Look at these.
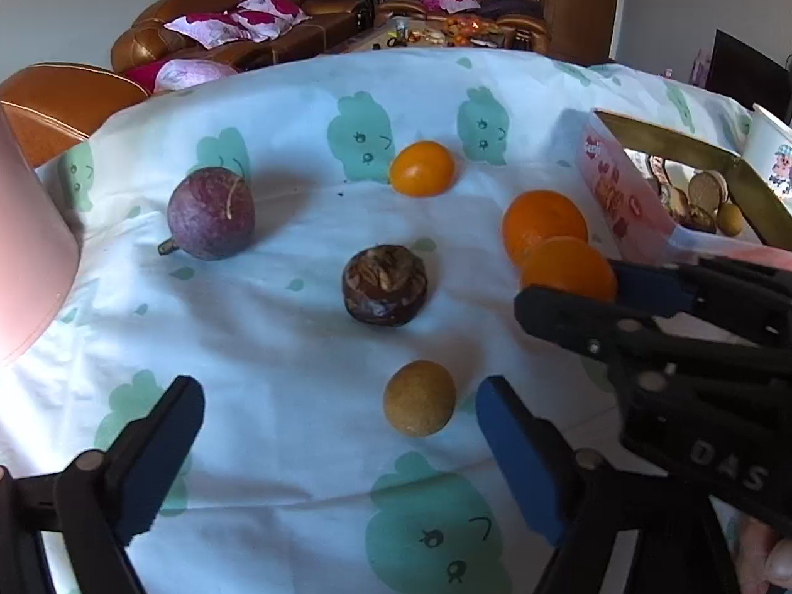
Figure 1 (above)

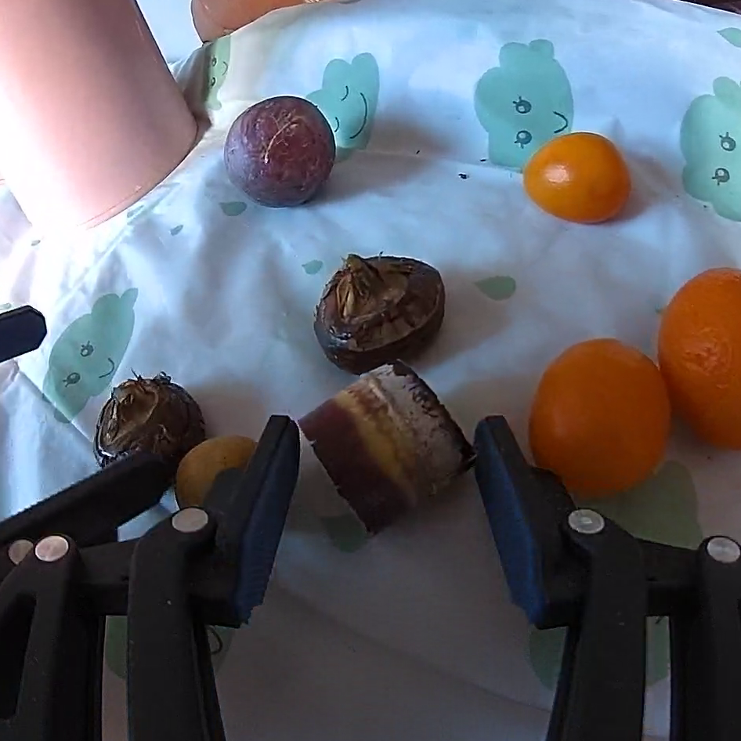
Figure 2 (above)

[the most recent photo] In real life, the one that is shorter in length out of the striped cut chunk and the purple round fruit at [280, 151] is the striped cut chunk.
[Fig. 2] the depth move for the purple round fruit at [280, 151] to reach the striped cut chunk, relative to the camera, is closer
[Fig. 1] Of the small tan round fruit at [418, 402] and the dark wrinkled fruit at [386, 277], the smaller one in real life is the small tan round fruit.
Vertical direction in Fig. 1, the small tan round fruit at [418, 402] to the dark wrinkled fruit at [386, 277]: up.
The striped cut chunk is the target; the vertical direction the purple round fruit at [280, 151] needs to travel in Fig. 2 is down.
